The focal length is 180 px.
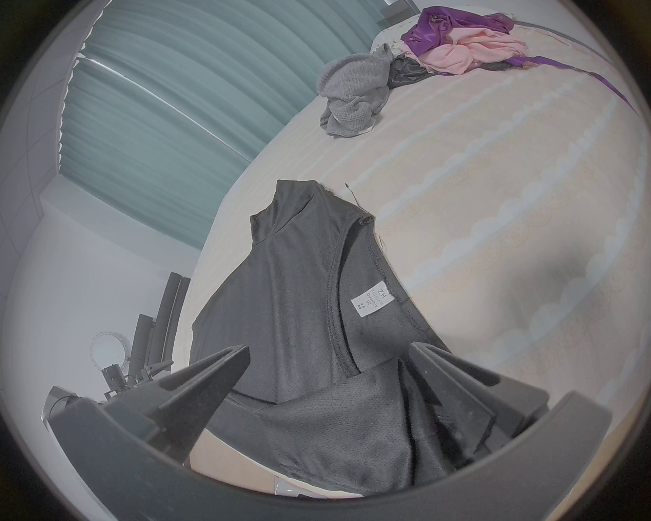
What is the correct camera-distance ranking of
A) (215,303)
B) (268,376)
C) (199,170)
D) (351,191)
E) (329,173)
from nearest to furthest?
(268,376)
(351,191)
(329,173)
(215,303)
(199,170)

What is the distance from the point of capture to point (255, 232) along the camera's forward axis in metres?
0.36

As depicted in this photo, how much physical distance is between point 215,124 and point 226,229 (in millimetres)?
1181

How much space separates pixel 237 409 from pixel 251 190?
689 mm

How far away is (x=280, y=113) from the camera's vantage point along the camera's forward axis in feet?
3.63

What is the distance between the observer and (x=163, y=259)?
1.80 metres

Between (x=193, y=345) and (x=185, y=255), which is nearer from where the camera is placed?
(x=193, y=345)

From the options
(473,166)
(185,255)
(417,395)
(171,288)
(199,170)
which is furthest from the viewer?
(185,255)

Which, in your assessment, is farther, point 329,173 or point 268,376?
point 329,173

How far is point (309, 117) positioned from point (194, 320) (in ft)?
2.98

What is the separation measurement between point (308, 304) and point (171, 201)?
2333 mm

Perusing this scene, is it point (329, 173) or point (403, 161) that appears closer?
point (403, 161)

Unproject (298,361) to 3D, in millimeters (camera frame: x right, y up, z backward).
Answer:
(-27, -104, -163)

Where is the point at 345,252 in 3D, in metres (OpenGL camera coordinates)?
(0.021, 0.008, -0.182)

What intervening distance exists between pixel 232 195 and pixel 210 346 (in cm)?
96.4

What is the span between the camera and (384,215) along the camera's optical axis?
17.4cm

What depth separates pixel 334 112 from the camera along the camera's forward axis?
26.1 cm

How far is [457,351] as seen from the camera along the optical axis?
0.297 ft

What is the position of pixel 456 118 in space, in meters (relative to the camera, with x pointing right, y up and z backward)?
(0.166, 0.178, -0.150)

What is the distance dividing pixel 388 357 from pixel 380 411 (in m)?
0.04

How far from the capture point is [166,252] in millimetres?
1855

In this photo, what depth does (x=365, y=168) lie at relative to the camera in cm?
22.4

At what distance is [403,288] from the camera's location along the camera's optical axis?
0.442ft
